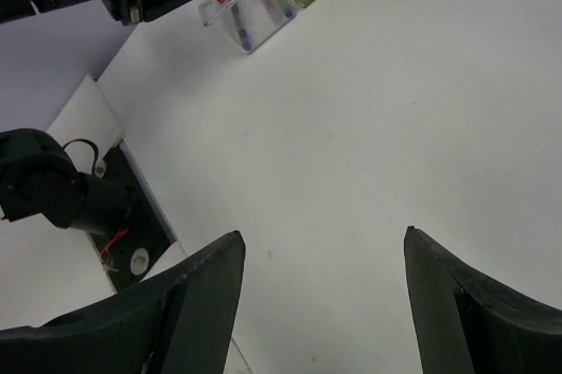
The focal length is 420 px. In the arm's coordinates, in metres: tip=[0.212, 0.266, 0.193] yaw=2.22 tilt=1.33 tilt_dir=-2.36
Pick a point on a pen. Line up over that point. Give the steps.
Pen: at (245, 41)
Going straight down, the gripper lands at: (456, 300)
Offset right in the image ≈ -0.184 m
Offset up in the image ≈ 0.287 m
Image right, in the arm's axes = (cos(yaw), sin(yaw)) = (cos(2.22), sin(2.22)) = (-0.605, 0.797)
Image up, in the arm's axes = (-sin(yaw), cos(yaw)) = (-0.797, -0.605)
Move = offset right × image right + offset up × image up = -0.184 × (-0.605, 0.797) + 0.287 × (-0.797, -0.605) = (-0.117, -0.320) m
Target = tip + move = (0.212, 0.266) + (-0.117, -0.320) = (0.095, -0.054) m
Distance to move = √((-0.117)² + (-0.320)²) = 0.341 m
Already lined up (within 0.02 m)? 0.341 ≥ 0.02, so no
